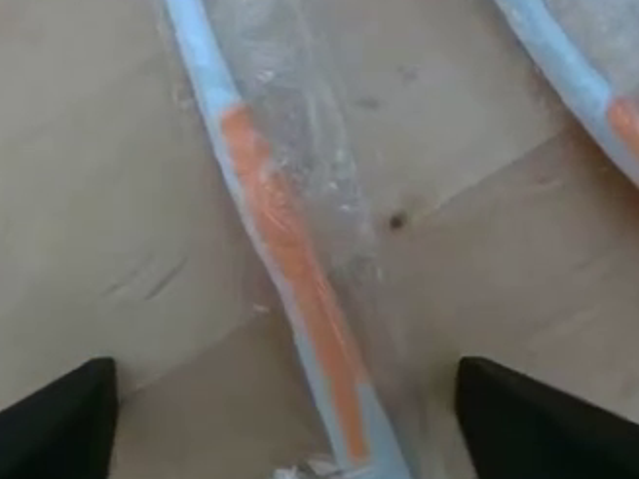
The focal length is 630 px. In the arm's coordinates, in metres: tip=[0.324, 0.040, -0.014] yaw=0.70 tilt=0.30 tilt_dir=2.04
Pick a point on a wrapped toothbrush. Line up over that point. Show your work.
Wrapped toothbrush: pixel (269, 232)
Spot straight below the gripper: (285, 379)
Offset right in the image ≈ -0.004 m
Offset up in the image ≈ 0.026 m
Image right, in the arm's axes = (cos(yaw), sin(yaw)) = (cos(0.70), sin(0.70)) = (0.765, 0.644)
Image up, in the arm's axes = (-sin(yaw), cos(yaw)) = (-0.644, 0.765)
Move = offset right * image right + offset up * image up = -0.004 * (0.765, 0.644) + 0.026 * (-0.644, 0.765) = (-0.020, 0.017) m
New position = tip + move = (0.324, 0.040) + (-0.020, 0.017) = (0.304, 0.057) m
Length of the move = sqrt((-0.020)^2 + 0.017^2) = 0.026 m
Lined up before moving (within 0.02 m)? 0.026 >= 0.02, so no
